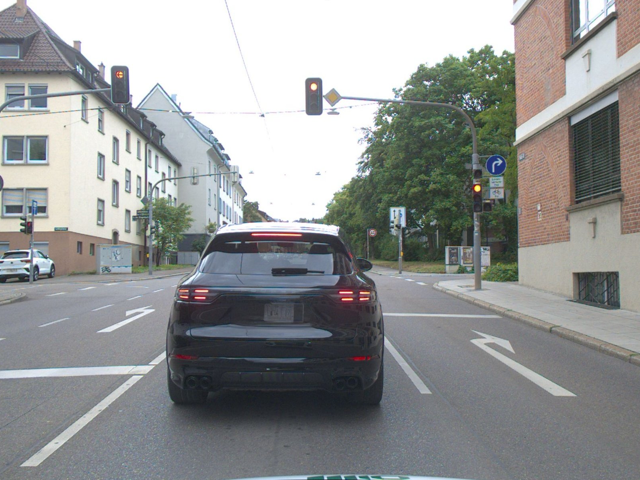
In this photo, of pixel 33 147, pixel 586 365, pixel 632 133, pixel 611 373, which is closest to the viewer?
pixel 611 373

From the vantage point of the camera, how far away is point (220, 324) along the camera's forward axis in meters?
5.31

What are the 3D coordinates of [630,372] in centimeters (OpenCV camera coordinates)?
(381, 155, 791)

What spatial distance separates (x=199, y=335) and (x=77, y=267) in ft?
115

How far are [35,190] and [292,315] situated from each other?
1404 inches

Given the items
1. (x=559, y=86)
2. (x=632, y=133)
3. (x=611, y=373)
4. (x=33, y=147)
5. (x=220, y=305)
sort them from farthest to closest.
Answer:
1. (x=33, y=147)
2. (x=559, y=86)
3. (x=632, y=133)
4. (x=611, y=373)
5. (x=220, y=305)

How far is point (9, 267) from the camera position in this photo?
32.0 metres

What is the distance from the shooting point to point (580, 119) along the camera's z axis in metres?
15.7

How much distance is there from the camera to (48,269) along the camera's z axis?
34.5 meters

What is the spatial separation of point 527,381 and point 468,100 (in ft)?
123

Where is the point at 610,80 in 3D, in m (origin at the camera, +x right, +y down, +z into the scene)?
(6.28, -3.29, 13.92)

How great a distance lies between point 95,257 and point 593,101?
33.8m

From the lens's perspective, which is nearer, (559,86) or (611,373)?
(611,373)

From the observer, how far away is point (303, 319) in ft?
17.3

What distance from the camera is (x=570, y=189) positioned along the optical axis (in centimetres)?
1613

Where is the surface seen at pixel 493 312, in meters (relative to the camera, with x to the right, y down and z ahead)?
(3.95, 1.56, 14.66)

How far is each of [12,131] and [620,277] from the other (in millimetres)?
34240

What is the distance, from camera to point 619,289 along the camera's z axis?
13848 mm

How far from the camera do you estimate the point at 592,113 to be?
14981 mm

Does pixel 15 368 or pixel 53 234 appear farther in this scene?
pixel 53 234

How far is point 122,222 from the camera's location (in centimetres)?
4725

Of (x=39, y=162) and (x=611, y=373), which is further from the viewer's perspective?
(x=39, y=162)

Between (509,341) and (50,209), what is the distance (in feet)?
107
